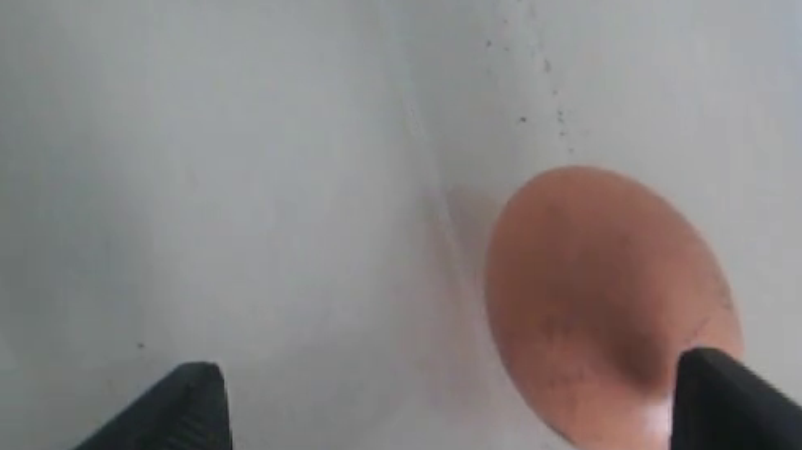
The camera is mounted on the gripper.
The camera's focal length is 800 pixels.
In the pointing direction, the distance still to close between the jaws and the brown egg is 1.2 cm.
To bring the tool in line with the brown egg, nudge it right.
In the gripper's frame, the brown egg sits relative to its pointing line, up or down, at 1.6 cm up.
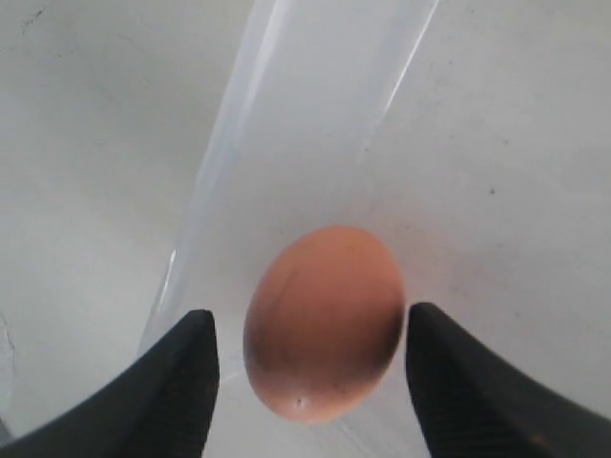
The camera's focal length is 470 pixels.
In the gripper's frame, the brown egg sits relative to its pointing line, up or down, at 0.8 cm up.
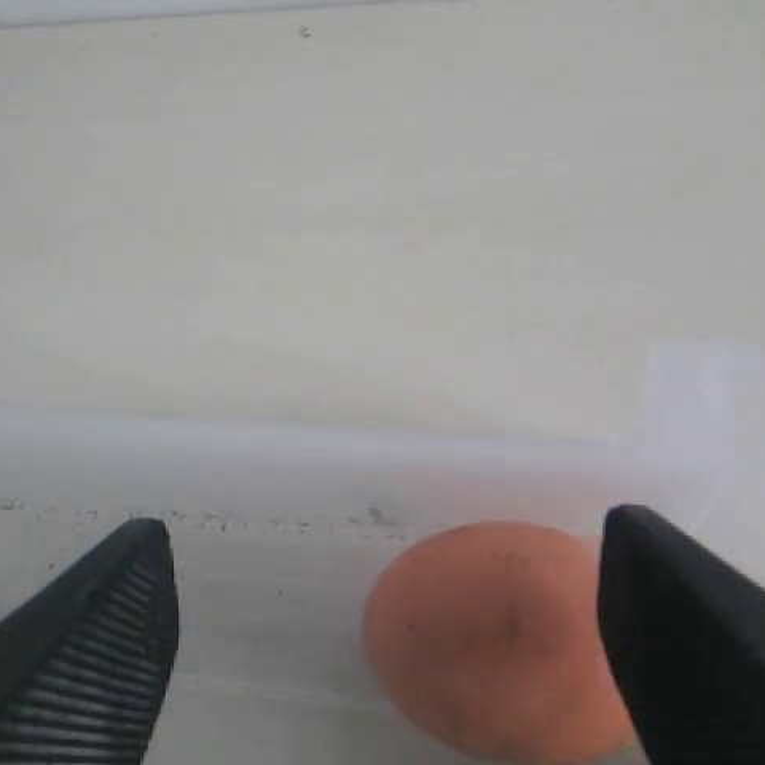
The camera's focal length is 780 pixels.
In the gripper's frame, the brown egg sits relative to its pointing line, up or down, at 2.6 cm down.
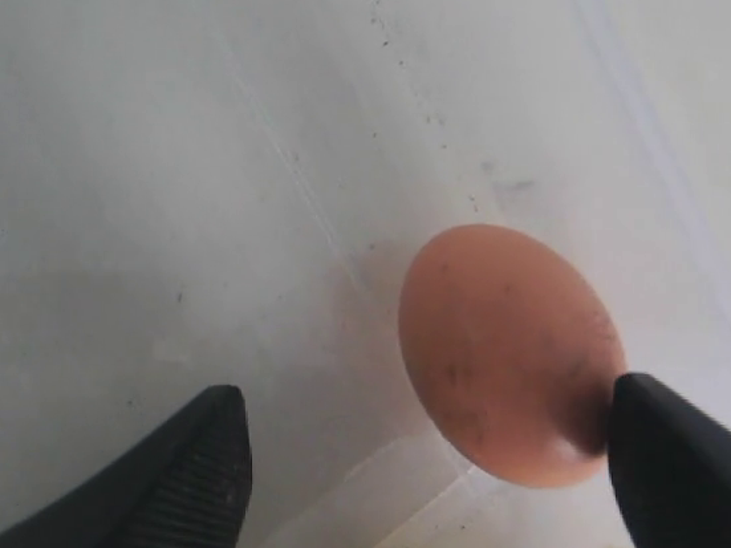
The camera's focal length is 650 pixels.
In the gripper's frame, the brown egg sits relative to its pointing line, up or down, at 1.4 cm up.
